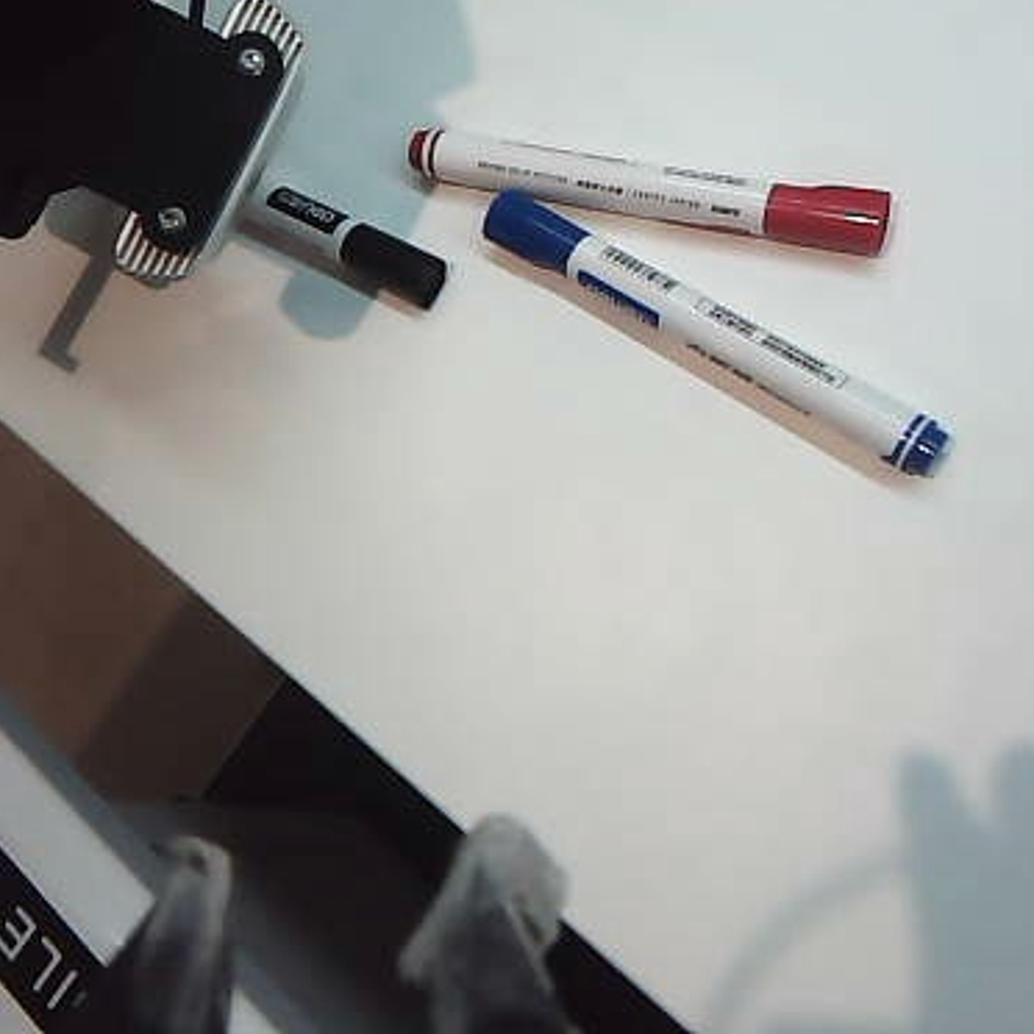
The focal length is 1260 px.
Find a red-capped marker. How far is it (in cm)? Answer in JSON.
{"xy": [813, 215], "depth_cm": 34.1}
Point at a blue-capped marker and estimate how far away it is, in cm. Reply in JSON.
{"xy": [521, 226], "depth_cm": 37.2}
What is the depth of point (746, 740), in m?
0.327
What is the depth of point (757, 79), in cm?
37.2
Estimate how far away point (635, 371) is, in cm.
36.2
